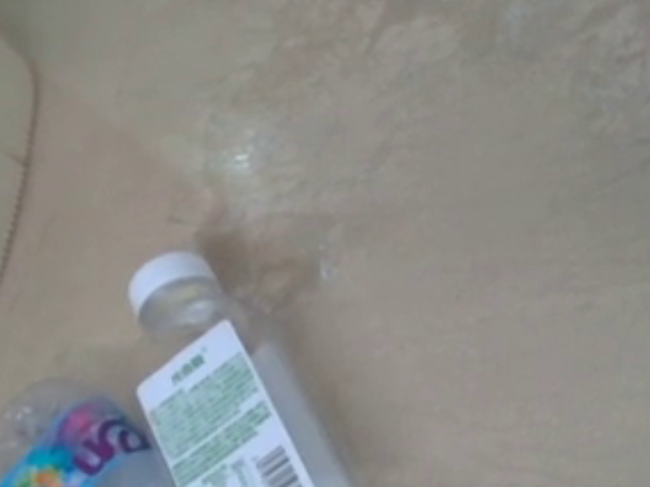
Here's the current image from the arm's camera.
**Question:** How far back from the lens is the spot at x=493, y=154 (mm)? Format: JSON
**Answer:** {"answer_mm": 390}

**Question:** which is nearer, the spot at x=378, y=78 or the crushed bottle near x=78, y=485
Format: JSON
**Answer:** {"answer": "crushed bottle near x=78, y=485"}

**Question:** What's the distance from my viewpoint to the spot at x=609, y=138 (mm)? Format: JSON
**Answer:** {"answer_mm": 367}

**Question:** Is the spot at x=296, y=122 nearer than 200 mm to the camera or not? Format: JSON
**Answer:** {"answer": false}

